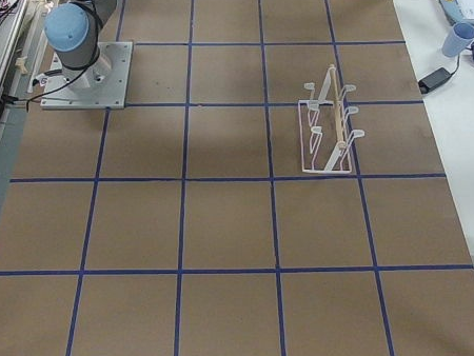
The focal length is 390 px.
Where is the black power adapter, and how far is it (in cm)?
(428, 82), 128.6 cm
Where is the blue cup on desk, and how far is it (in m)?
(460, 35), 1.304 m
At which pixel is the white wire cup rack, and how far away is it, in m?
(326, 137), 1.118 m
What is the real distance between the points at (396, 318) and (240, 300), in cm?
35.8
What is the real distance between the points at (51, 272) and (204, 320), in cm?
39.2
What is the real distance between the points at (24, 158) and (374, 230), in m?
0.967
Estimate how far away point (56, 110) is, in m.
1.176
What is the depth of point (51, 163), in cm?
108.8
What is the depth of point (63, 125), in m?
1.149
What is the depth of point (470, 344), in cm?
86.3
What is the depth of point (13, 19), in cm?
226.5
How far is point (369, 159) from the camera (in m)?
1.087
